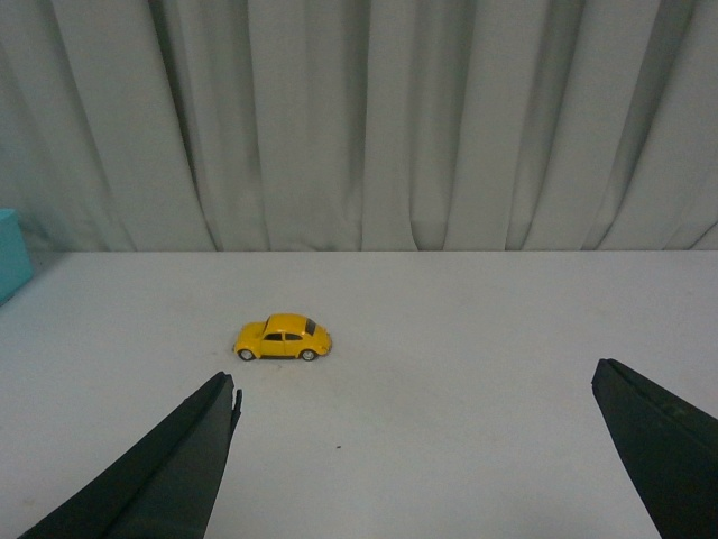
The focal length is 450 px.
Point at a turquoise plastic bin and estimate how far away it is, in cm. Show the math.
Location: (16, 268)
Endpoints: (16, 212), (16, 290)
Size in the image = 290 - 212 = 78 px
True size: about 10.2 cm
Distance = focal length * true size / size in the image = 450 * 10.2 / 78 = 58.8 cm
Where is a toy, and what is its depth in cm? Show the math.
Location: (287, 336)
Endpoints: (238, 337), (330, 337)
Size in the image = 330 - 238 = 92 px
True size: about 9.7 cm
Distance = focal length * true size / size in the image = 450 * 9.7 / 92 = 47.4 cm
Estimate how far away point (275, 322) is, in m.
0.465
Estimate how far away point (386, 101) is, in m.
0.542
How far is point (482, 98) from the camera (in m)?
0.542
